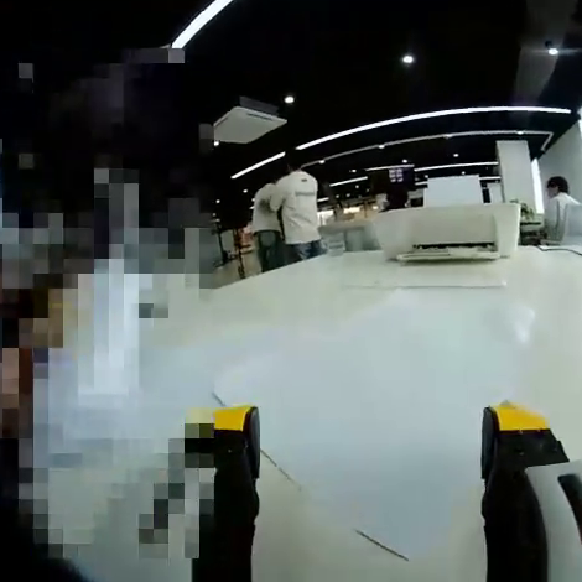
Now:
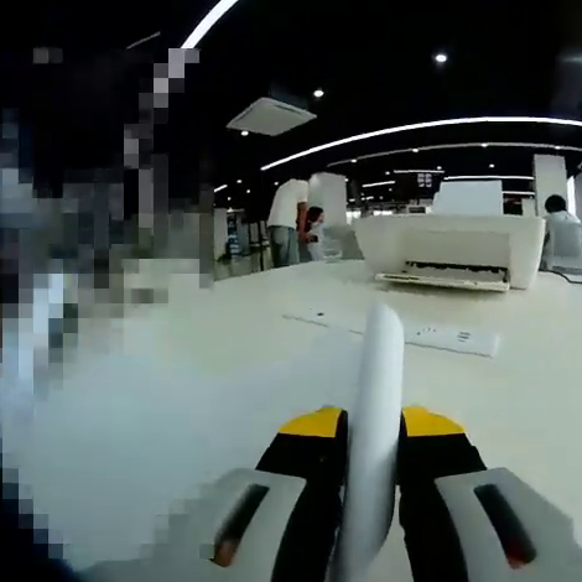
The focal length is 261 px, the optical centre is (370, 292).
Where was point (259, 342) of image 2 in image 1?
[348, 301]
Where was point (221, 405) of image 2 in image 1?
[367, 328]
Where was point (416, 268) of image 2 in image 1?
[422, 249]
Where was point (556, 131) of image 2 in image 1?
[519, 118]
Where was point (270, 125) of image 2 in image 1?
[242, 133]
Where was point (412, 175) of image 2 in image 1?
[384, 171]
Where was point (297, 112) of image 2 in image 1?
[268, 118]
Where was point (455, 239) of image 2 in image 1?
[453, 223]
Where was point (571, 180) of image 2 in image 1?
[535, 161]
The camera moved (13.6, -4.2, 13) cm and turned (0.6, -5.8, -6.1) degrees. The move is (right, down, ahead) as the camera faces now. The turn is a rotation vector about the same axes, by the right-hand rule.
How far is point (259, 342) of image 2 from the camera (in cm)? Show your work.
Match in image 1: (348, 301)
Lens distortion: too large to triangulate
Estimated depth ≈ 28.1 cm
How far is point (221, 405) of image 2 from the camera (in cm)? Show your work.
Match in image 1: (367, 328)
Lens distortion: too large to triangulate
Estimated depth ≈ 16.1 cm
